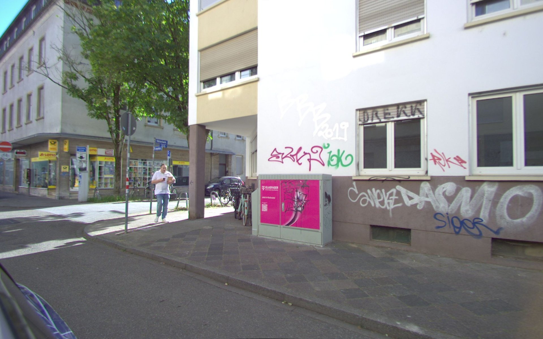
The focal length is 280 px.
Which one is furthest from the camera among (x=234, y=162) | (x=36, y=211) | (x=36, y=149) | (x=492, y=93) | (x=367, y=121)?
(x=234, y=162)

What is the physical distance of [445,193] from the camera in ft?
16.6

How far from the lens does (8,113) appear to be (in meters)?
24.0

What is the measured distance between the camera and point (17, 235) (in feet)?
24.1

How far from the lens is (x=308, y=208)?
5.98m

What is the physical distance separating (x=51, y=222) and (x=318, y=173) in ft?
29.5

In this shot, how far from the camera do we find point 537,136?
297 inches

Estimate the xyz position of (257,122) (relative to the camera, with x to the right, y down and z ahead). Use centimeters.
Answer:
(-31, -140, 879)

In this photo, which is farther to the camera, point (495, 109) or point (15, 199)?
point (15, 199)

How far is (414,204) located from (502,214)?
1.29 metres

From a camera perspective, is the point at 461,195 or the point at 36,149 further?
the point at 36,149

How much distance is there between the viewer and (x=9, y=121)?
24.0m

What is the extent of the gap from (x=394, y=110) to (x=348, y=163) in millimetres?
1393

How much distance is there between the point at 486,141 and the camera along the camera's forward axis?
4911mm

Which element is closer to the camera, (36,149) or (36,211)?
(36,211)

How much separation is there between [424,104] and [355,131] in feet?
4.51

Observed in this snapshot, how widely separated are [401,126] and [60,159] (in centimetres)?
1808

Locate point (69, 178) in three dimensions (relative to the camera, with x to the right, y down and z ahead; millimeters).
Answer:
(-11875, 567, 16903)

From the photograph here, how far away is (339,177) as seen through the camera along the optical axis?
625 cm

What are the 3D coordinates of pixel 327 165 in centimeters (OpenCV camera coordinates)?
(138, -6, 644)

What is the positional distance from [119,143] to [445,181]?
16408 mm

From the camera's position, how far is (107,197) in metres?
16.2

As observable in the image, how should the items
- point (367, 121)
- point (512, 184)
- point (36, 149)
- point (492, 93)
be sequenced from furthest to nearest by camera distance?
point (36, 149), point (367, 121), point (492, 93), point (512, 184)
